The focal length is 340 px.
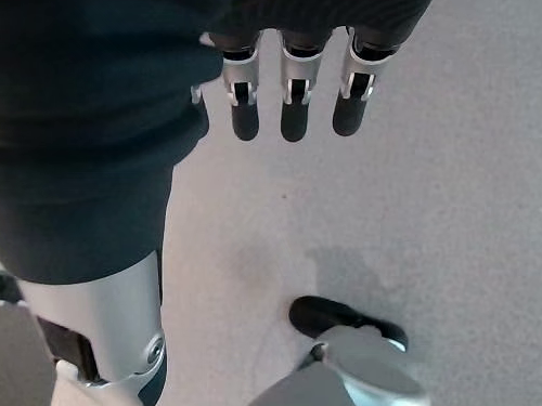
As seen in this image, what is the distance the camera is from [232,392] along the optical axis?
1.945 ft

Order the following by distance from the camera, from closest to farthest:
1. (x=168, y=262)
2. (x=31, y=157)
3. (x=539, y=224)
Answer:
(x=31, y=157) → (x=539, y=224) → (x=168, y=262)

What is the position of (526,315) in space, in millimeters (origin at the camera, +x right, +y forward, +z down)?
(380, 523, 168)

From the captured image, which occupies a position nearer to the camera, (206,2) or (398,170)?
(206,2)

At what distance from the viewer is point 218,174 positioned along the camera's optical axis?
0.682 metres

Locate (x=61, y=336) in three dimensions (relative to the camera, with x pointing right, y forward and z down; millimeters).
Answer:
(-61, 97, 39)

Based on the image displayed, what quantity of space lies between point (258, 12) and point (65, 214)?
0.215 feet

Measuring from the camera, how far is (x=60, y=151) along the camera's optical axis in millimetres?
61

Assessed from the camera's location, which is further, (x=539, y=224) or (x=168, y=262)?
(x=168, y=262)

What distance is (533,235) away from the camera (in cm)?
54.9

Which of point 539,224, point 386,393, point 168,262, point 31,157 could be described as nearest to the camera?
point 31,157

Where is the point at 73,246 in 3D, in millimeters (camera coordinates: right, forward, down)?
(-45, 77, 10)

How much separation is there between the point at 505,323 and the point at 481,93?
1.265ft

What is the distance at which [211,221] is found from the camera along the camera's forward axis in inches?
26.10

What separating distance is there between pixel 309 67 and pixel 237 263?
51.1cm

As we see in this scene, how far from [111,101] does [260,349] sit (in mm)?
602

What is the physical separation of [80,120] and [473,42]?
767 millimetres

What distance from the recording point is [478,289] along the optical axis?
54.4cm

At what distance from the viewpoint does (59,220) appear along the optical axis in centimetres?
7.2

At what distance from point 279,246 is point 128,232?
0.550m

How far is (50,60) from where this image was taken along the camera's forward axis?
51 mm

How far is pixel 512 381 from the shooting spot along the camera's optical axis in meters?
0.504

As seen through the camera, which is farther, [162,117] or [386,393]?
[386,393]
